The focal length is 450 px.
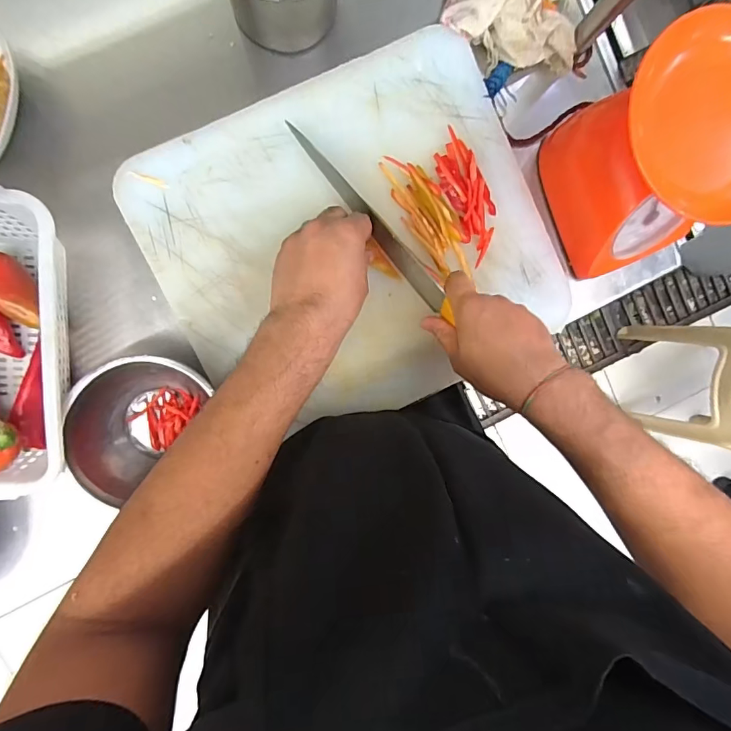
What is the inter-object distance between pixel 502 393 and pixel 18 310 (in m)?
0.457

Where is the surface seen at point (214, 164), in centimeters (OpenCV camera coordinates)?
(-15.0, -20.1, 44.7)

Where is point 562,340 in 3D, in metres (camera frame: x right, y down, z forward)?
(0.631, -0.081, 1.434)

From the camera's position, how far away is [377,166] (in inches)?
18.17

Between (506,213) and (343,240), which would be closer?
(343,240)

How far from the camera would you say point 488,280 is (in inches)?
19.09

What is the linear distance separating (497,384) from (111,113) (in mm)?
471

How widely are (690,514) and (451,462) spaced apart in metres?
0.164

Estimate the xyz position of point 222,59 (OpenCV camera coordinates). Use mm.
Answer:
(-149, -320, 468)

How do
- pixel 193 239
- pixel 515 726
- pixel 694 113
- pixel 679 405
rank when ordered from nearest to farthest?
pixel 515 726
pixel 694 113
pixel 193 239
pixel 679 405

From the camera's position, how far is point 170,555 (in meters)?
0.282

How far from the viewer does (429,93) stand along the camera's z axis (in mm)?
468

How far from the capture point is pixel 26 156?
0.442 meters

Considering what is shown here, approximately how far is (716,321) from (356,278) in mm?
1571

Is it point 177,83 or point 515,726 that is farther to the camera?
point 177,83

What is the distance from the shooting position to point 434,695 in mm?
152

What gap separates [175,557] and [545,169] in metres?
0.517

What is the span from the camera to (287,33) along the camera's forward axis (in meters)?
0.452

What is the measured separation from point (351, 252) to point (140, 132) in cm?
29.6

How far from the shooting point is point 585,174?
1.516 ft

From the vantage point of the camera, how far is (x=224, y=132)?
0.444 m

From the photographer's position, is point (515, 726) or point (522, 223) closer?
point (515, 726)

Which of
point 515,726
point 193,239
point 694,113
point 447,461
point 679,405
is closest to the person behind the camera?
point 515,726
